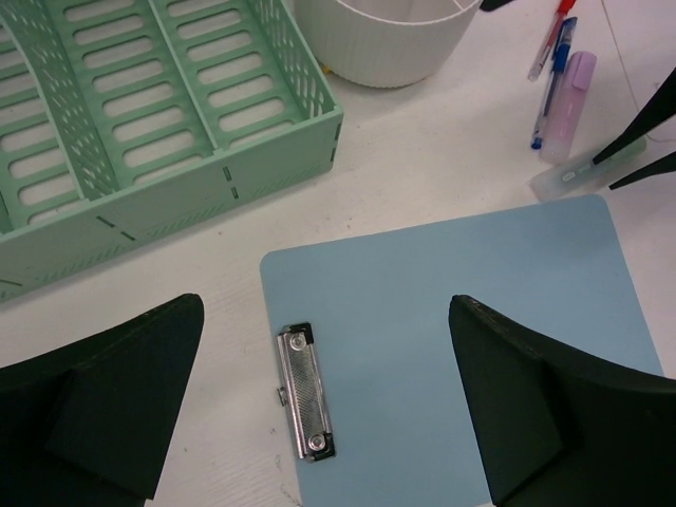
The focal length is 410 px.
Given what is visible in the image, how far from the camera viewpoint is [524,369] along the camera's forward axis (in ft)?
0.295

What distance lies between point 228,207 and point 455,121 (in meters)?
0.211

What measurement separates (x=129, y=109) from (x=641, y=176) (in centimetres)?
41.2

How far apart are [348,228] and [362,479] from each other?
188 millimetres

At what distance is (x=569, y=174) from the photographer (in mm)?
352

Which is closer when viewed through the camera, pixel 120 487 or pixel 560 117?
pixel 120 487

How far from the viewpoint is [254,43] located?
1.168ft

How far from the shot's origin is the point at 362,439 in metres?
0.302

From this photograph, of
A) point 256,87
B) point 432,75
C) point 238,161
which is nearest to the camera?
point 238,161

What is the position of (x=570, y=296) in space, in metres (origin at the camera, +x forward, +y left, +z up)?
(0.344, -0.193, -0.031)

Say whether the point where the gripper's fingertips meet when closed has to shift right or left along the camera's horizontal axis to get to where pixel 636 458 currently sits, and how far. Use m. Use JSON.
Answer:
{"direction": "right", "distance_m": 0.048}

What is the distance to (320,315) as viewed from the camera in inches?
12.53

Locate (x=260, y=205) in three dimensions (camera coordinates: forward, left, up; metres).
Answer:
(0.331, 0.065, 0.043)

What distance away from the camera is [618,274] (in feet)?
1.158

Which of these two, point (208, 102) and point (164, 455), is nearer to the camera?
point (164, 455)

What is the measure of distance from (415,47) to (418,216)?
0.127 meters

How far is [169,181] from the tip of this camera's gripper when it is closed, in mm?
146

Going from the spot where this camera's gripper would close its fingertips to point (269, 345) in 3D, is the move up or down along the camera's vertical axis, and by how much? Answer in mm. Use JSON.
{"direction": "down", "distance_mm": 49}

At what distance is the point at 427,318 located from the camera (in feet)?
1.072

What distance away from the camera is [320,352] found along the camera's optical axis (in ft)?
1.025

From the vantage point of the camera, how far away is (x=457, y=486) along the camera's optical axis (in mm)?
303

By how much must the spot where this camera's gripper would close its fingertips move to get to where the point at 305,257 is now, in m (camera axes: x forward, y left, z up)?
(0.177, 0.022, 0.018)

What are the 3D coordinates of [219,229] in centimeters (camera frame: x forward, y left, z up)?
(32.4, 9.5, 2.3)

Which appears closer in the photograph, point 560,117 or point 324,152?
point 324,152

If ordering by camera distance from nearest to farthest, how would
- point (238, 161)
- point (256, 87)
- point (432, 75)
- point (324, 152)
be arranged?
1. point (238, 161)
2. point (324, 152)
3. point (256, 87)
4. point (432, 75)

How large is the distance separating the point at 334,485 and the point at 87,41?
0.405m

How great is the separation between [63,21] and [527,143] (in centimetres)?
41.2
